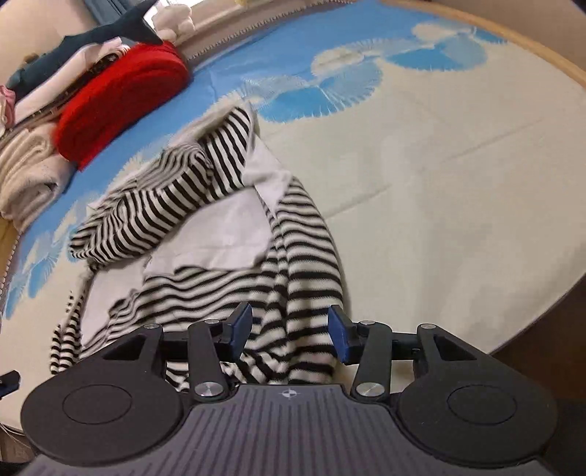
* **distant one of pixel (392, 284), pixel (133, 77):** pixel (133, 77)
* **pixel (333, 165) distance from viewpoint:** 0.346 m
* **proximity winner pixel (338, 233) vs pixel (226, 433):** pixel (226, 433)
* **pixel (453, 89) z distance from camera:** 0.350 m
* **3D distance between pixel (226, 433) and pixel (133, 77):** 1.022 m
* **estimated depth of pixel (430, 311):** 0.217 m
